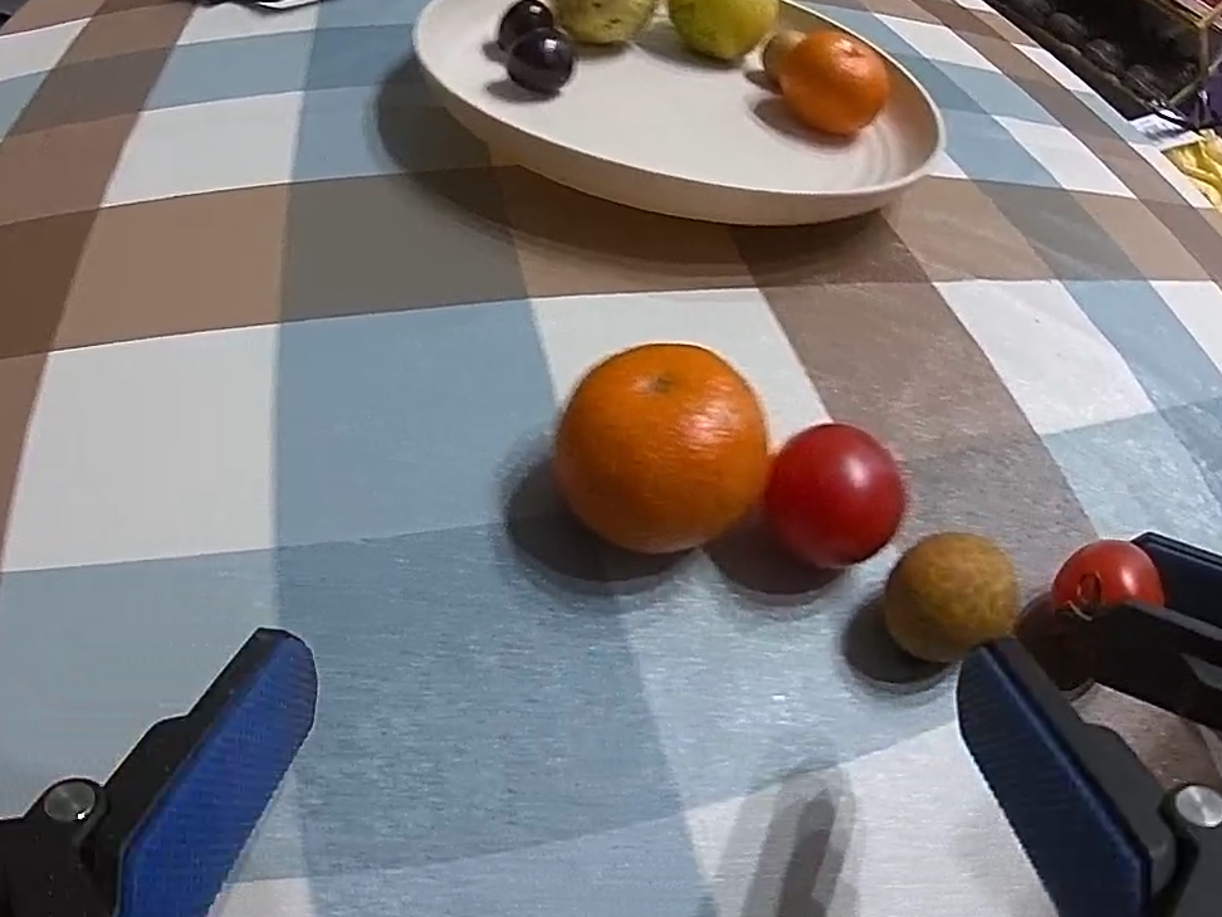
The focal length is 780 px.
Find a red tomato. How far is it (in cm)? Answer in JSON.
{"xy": [832, 493], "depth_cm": 16.7}
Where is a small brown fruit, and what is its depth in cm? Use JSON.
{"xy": [948, 596], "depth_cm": 15.8}
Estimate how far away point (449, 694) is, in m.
0.149
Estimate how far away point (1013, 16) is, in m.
1.672
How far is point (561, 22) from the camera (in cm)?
33.3
